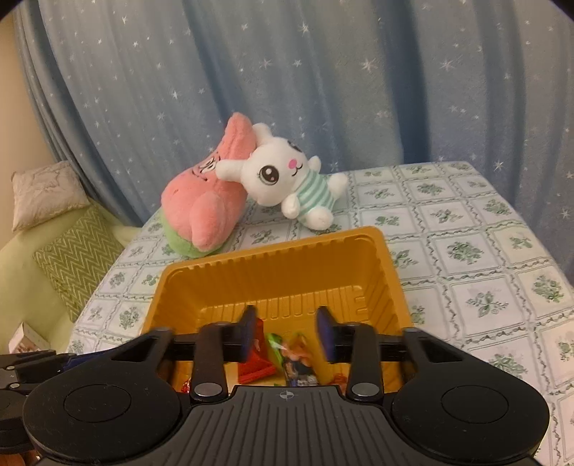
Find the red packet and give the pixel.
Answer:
(257, 369)

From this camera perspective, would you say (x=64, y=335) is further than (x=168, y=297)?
Yes

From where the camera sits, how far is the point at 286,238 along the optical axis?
0.433 metres

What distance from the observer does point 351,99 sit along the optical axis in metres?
0.484

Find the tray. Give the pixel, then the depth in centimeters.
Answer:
(273,247), 30.3 centimeters

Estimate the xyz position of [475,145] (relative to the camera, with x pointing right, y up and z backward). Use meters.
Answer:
(0.442, 0.240, -0.478)

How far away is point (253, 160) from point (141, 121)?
677 mm

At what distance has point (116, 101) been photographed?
75.0 cm

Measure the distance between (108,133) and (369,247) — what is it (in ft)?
3.847

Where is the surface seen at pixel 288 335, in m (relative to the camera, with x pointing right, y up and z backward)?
(0.002, -0.098, -0.290)

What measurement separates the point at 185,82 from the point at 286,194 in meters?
0.547

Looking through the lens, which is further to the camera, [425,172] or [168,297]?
[425,172]

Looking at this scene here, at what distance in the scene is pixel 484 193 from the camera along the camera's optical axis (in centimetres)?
37.9

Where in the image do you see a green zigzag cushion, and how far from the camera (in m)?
(75, 265), 0.892 m

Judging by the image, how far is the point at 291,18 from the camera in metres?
0.443

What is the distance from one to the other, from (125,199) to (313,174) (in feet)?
3.770

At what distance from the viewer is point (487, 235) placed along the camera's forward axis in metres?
0.312

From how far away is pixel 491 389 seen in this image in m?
0.046

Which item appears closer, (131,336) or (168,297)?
(168,297)

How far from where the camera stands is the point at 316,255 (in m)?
0.297
